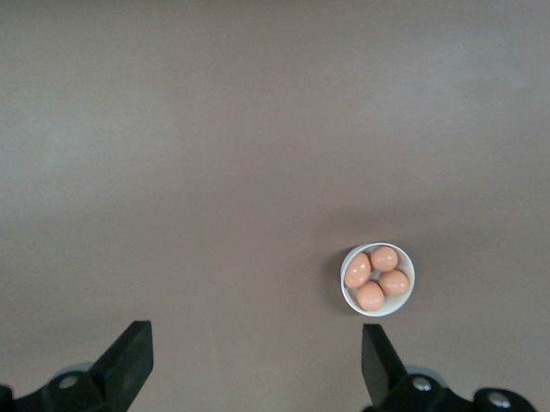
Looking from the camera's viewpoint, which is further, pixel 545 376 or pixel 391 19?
pixel 545 376

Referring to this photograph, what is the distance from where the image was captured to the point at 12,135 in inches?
20.40

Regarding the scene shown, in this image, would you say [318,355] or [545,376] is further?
[545,376]

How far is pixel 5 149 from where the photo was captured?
0.520m

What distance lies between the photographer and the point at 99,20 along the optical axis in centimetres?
50.8

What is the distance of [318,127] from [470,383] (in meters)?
0.543

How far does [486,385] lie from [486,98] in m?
0.519

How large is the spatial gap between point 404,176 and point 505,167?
183mm

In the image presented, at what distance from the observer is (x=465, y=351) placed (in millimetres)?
637

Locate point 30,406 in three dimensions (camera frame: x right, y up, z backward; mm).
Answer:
(-70, -58, -104)

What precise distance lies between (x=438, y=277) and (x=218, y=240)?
0.382 meters

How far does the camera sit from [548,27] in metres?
0.571

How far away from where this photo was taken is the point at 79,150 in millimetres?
530

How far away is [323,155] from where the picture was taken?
565mm

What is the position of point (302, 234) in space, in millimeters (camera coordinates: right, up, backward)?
(45, -45, -579)

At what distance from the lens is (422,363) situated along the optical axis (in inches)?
24.89

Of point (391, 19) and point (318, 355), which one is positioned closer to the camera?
point (391, 19)

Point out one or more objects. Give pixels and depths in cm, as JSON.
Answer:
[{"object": "bowl", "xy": [346, 296], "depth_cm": 57.1}]
